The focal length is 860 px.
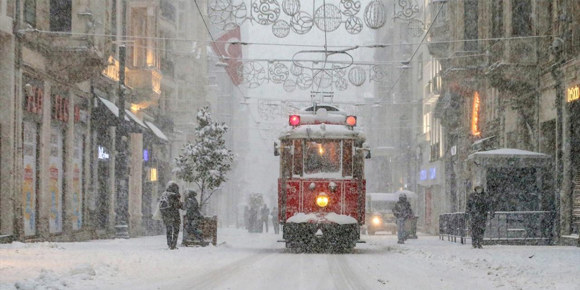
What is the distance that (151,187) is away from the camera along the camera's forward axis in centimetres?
4325

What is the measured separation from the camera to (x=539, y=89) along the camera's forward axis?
28938mm

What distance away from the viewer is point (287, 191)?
21500mm

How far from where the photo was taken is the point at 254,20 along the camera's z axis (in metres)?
23.1

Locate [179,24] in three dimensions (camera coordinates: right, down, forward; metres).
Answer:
(-7.69, -8.35, 59.91)

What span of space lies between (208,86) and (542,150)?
46.1m

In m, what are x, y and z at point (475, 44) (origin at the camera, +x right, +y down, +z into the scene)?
(7.82, -4.26, 36.44)

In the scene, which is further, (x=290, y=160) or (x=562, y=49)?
(x=562, y=49)

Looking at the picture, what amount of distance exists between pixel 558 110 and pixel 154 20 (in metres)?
20.7

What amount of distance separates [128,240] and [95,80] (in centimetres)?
610

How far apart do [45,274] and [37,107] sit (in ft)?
47.4

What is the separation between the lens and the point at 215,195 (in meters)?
76.1

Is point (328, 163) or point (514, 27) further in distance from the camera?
point (514, 27)

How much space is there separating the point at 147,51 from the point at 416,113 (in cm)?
3600

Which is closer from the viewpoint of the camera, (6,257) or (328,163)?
(6,257)

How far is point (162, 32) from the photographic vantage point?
4694cm

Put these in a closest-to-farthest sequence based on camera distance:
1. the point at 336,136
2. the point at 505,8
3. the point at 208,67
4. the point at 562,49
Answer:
the point at 336,136, the point at 562,49, the point at 505,8, the point at 208,67

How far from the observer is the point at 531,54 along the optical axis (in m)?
28.8

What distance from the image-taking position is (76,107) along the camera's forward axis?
30391 mm

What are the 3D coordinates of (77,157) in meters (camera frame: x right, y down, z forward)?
(-7.61, 0.45, 30.86)

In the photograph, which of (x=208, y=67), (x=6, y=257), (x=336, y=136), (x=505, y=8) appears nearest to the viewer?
(x=6, y=257)

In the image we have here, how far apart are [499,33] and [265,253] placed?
15.8 m

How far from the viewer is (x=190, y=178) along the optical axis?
3462 centimetres
